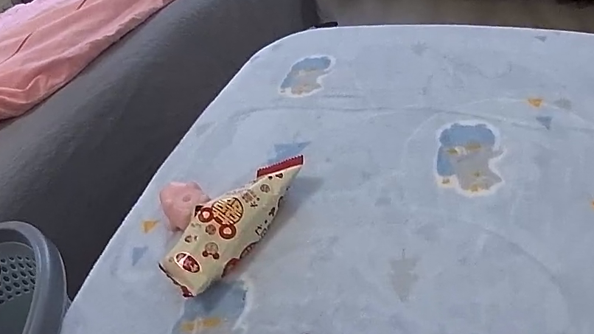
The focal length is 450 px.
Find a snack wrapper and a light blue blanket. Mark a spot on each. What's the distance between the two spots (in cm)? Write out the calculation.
Snack wrapper: at (229, 225), depth ≈ 29.0 cm
Light blue blanket: at (495, 195), depth ≈ 30.5 cm
Gap in the image plane ≈ 18.1 cm
Depth gap = 30.5 − 29.0 = 1.5 cm
Total distance = √(gap in the image plane² + depth gap²) = √(18.1² + 1.5²) = 18.2 cm
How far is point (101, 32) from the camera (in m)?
0.60
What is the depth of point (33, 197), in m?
0.45
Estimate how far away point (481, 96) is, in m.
0.39
